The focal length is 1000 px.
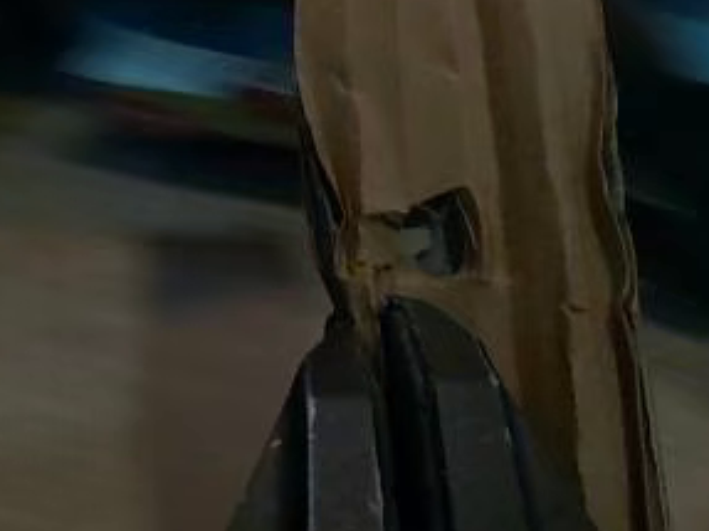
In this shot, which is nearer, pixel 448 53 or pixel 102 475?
pixel 448 53

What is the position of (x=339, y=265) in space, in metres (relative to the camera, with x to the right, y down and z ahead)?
(-0.002, 0.000, 0.131)

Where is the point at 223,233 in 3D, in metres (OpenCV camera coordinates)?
(-0.033, -0.008, 0.250)

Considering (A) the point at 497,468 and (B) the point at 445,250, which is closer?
(A) the point at 497,468

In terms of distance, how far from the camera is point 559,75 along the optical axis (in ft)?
0.449

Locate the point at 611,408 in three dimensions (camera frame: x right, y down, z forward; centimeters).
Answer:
(3.1, 1.7, 12.5)

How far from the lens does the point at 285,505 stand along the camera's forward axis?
82 mm

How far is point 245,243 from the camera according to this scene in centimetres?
24.7

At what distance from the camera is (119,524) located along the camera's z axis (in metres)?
0.181

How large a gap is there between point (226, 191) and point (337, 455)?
0.611ft

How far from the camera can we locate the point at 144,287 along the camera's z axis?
0.767 ft

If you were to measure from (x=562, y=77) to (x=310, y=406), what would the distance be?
0.067 m

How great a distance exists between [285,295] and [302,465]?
0.147 metres

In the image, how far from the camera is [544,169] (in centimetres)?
13.3

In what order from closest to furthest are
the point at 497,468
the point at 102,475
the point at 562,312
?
the point at 497,468, the point at 562,312, the point at 102,475

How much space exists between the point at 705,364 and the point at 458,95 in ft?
0.341

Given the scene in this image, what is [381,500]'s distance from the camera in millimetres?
81

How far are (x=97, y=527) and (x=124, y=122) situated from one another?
146 mm

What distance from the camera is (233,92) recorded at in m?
0.253

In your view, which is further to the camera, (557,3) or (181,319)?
(181,319)

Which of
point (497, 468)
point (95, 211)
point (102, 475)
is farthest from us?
point (95, 211)

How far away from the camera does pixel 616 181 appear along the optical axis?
0.447 feet

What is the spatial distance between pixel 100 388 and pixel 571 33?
0.122 m
